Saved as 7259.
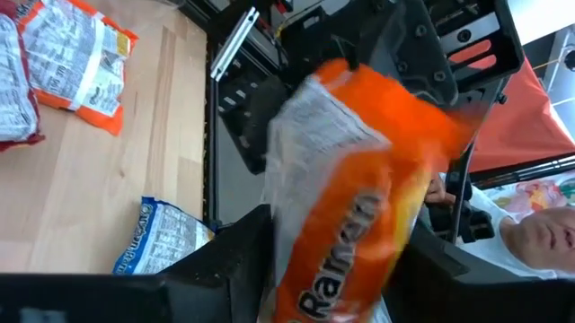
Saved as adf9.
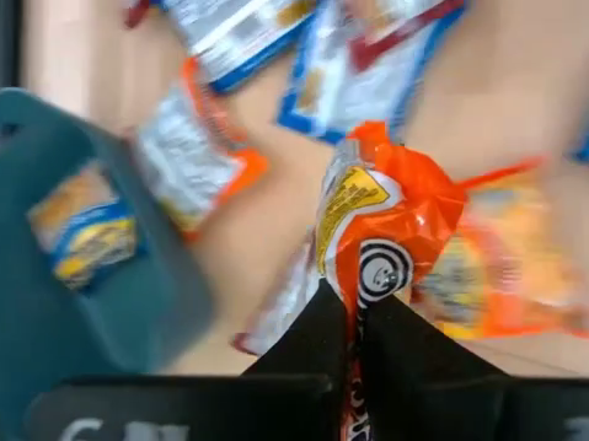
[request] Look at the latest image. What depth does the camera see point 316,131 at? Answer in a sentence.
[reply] The distance between the lens and point 316,131 is 371mm.
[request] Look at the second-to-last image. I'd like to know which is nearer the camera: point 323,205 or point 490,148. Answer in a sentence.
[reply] Point 323,205 and point 490,148 differ in depth, and the closer of them is point 323,205.
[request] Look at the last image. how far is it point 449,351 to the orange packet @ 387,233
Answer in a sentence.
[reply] As the crow flies, point 449,351 to the orange packet @ 387,233 is 34mm.
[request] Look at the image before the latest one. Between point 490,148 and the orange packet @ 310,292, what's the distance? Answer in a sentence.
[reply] Point 490,148 and the orange packet @ 310,292 are 2037mm apart.
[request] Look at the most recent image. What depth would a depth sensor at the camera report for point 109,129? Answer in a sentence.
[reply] From where the picture was taken, point 109,129 is about 450mm away.
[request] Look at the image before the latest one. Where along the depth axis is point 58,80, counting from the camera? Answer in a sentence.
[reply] The distance between the lens and point 58,80 is 288mm.
